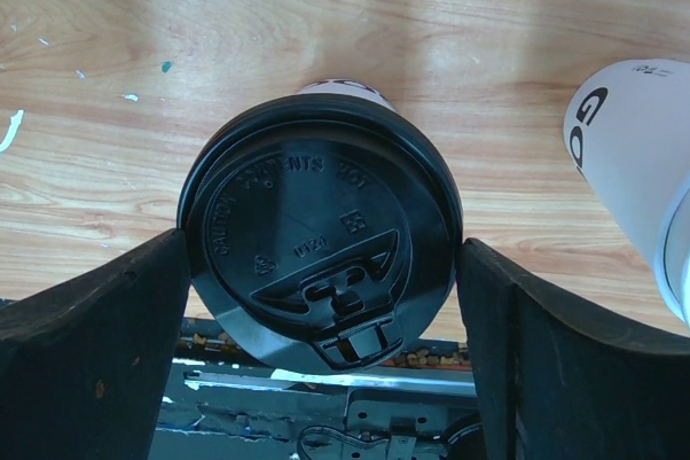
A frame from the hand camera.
Where along the depth axis is the black-lidded coffee cup at x=321, y=208, counting from the camera, in m?
Answer: 0.135
